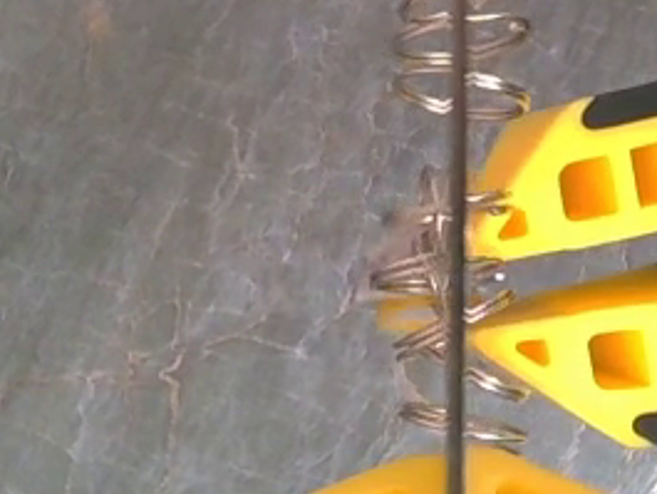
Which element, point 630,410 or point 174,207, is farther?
point 174,207

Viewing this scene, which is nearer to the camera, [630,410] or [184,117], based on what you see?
[630,410]

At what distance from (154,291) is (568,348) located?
26.6cm

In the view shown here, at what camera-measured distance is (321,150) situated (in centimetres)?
42.0

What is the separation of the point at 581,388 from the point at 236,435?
254 mm

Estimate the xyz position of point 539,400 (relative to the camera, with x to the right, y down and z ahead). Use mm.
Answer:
(88, 63, 408)

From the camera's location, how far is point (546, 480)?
8.4cm

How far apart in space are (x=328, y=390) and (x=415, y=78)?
13.8 centimetres

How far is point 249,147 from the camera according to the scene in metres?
0.42

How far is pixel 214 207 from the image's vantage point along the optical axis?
417 mm

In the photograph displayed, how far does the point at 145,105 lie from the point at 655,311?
29.5 cm

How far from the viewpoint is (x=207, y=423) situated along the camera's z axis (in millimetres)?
409

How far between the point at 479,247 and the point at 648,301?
0.03 metres

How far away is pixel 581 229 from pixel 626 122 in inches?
0.80

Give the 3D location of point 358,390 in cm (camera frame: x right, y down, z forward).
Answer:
(1.3, 5.8, 41.1)

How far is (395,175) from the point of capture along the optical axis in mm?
419

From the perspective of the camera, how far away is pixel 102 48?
42.3 centimetres

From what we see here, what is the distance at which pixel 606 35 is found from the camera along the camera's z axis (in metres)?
0.42

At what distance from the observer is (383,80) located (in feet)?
1.39

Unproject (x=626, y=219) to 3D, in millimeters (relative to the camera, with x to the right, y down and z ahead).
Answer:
(52, -5, 167)
